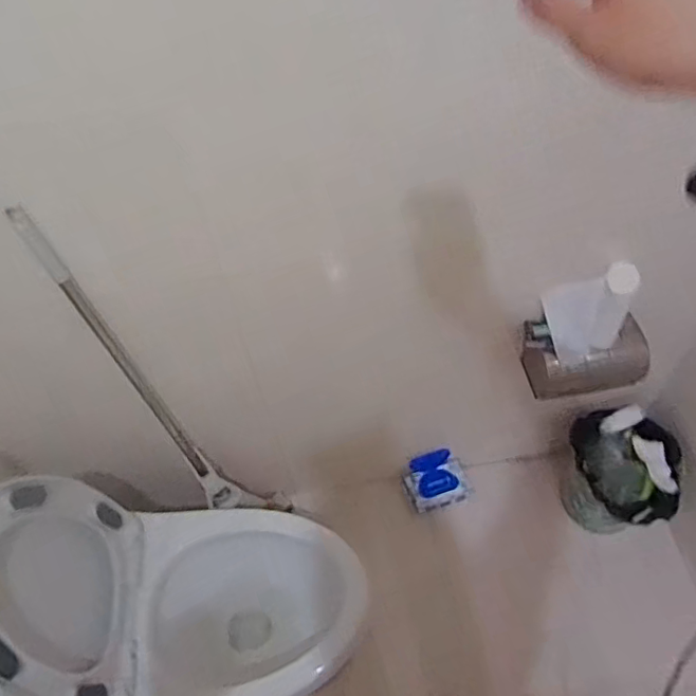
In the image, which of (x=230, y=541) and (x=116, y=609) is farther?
(x=230, y=541)

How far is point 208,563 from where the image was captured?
4.147 feet

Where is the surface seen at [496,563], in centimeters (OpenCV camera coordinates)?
(36.2, 52.4, 144.9)

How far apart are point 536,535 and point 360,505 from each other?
43.5 centimetres

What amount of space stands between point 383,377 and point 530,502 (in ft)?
1.599

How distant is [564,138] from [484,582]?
3.376ft

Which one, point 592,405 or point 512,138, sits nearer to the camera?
point 512,138

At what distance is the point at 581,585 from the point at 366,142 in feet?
3.532

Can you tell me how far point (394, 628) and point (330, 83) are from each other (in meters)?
1.189

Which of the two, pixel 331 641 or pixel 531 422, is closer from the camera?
pixel 331 641

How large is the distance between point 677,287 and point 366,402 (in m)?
0.710

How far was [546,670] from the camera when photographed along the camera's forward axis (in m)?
1.308

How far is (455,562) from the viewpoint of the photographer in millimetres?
1461

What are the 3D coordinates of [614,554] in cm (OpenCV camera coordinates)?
(59.4, 46.1, 132.8)

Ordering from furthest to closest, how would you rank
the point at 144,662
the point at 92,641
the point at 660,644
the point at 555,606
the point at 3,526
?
1. the point at 555,606
2. the point at 660,644
3. the point at 144,662
4. the point at 92,641
5. the point at 3,526

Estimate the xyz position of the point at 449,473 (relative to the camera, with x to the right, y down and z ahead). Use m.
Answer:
(0.257, 0.319, 1.517)

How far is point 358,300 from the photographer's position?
135.7 centimetres

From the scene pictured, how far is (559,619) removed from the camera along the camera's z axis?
1.351m

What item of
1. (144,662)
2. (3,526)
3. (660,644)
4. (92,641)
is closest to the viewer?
(3,526)

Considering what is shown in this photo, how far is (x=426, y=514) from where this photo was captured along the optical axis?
4.900 feet

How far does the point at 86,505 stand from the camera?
0.994 meters

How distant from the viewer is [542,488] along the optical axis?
4.870 feet

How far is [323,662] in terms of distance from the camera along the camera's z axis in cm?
112.0
